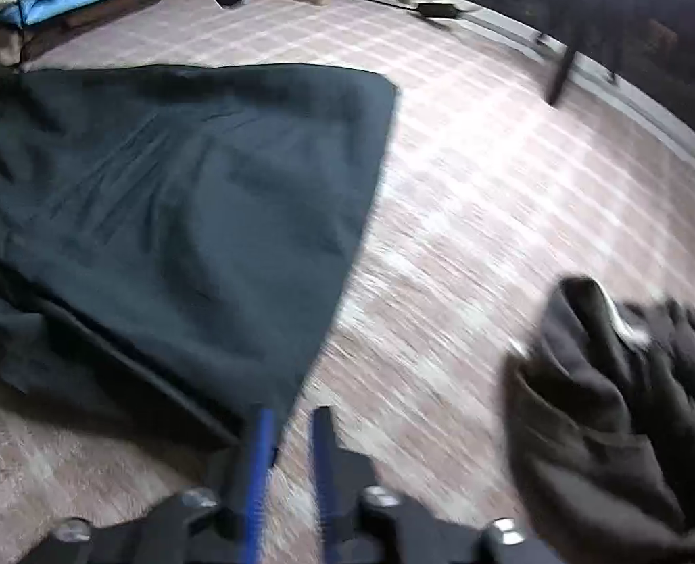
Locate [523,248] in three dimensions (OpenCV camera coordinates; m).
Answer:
(0.094, -0.018, 0.208)

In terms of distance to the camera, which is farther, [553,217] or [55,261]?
[553,217]

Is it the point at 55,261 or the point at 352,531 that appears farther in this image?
the point at 55,261

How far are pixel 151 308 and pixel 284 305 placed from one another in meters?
0.050

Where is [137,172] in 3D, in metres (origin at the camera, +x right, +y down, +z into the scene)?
(-0.106, -0.058, 0.190)

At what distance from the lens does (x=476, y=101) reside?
0.969 feet

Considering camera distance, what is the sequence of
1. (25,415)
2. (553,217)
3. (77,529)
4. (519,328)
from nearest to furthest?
1. (77,529)
2. (25,415)
3. (519,328)
4. (553,217)

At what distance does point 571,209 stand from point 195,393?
23.6cm

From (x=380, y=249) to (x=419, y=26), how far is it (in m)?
0.335

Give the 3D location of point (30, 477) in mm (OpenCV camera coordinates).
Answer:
(-122, 76, 115)

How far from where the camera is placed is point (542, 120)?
0.296 meters

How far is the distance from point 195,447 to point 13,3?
1.614ft

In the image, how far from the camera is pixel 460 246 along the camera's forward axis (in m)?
0.203

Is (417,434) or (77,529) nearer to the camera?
(77,529)

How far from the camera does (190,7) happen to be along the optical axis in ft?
1.314

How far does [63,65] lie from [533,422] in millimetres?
484

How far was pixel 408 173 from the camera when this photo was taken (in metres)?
0.231

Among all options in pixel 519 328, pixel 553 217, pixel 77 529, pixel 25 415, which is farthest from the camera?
pixel 553 217

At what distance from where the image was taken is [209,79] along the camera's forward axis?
0.765 ft

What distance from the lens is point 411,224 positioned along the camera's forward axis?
20.8 centimetres

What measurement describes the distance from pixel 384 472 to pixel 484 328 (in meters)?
0.077

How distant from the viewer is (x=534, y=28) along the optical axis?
1.396ft

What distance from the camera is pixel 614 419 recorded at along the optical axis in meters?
0.143
